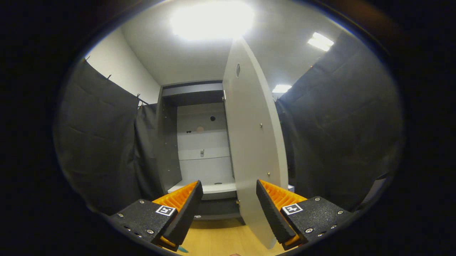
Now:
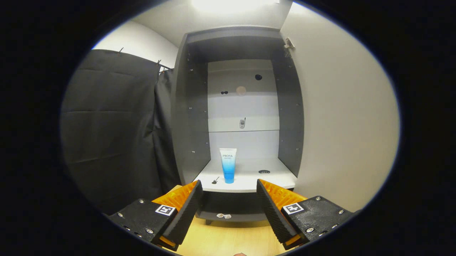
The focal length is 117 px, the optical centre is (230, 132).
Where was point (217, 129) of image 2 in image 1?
[185, 158]
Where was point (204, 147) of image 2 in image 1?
[176, 169]
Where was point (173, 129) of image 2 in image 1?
[157, 155]
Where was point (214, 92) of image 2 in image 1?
[181, 131]
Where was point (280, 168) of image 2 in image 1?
[230, 181]
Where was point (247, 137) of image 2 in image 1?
[206, 162]
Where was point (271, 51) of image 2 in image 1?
[221, 98]
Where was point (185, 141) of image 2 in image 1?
[163, 163]
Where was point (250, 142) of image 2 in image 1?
[209, 166]
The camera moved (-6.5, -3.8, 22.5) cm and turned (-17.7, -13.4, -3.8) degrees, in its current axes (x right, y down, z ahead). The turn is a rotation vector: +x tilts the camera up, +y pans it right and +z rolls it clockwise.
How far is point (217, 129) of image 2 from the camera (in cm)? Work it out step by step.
In image 1: (185, 158)
Lens distortion: too large to triangulate
Depth by eye ≈ 54.0 cm
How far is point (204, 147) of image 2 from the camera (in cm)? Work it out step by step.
In image 1: (176, 169)
Lens distortion: too large to triangulate
Depth by eye ≈ 47.4 cm
